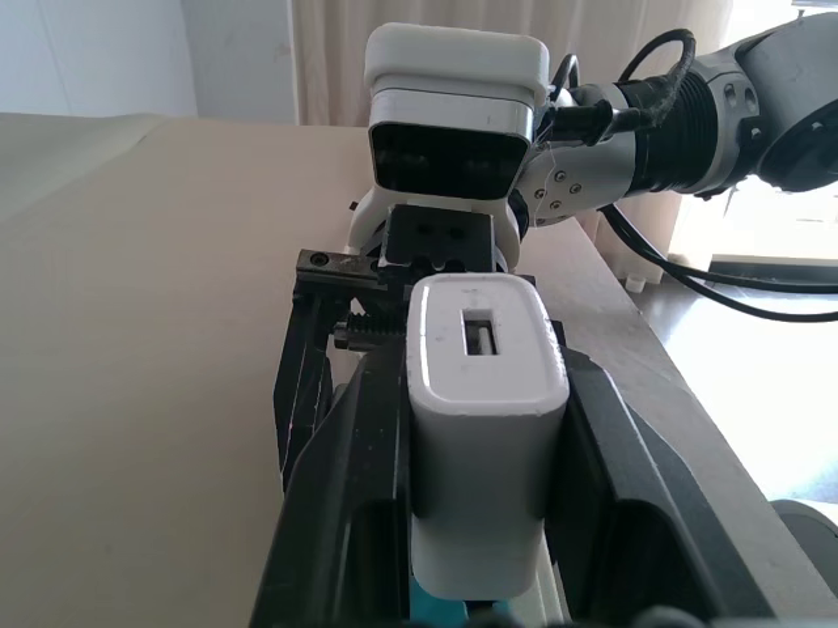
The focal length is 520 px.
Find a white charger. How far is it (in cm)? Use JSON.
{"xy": [482, 418], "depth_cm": 6.7}
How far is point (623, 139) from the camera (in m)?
0.243
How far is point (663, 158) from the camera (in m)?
0.250
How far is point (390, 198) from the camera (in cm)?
17.7
